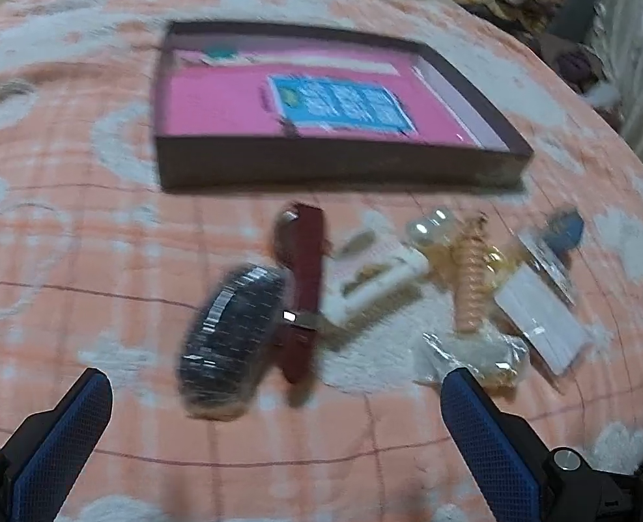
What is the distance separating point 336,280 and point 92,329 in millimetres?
127

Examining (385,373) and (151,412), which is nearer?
(151,412)

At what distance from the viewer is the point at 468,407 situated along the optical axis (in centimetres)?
9.6

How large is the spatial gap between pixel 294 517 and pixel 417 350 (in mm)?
112

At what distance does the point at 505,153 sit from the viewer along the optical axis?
11.45 inches

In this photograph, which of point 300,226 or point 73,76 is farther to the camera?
point 73,76

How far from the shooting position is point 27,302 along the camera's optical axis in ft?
0.563

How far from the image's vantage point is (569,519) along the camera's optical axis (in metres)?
0.051

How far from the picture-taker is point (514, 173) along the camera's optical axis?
0.316 metres

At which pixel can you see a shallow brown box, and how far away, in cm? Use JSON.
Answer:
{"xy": [339, 169], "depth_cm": 26.5}

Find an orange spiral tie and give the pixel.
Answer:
(466,286)

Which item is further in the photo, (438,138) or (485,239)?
(438,138)

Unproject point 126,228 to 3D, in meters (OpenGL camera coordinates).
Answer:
(-0.112, 0.019, -0.212)

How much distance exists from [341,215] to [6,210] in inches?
8.71

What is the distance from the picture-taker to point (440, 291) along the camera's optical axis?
24.8 centimetres

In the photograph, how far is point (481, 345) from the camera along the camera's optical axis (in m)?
0.213

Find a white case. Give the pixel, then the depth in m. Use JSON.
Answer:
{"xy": [378, 280], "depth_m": 0.212}

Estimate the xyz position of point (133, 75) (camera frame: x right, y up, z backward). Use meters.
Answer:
(-0.170, 0.175, -0.315)

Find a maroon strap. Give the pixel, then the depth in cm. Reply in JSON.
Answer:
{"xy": [300, 286], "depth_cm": 18.5}

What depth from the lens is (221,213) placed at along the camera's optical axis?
0.236 metres

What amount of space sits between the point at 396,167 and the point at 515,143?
141 millimetres
